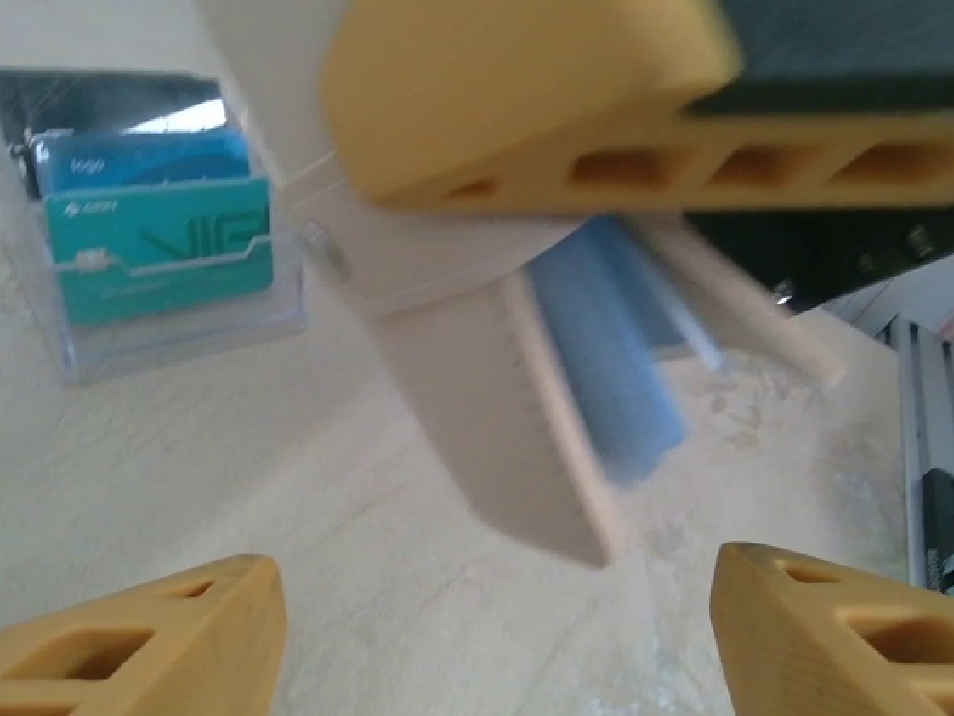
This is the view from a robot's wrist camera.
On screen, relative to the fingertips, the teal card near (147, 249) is higher.
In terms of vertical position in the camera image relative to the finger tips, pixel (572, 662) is further down.
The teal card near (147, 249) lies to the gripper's left.
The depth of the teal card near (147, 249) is 28.2 cm.
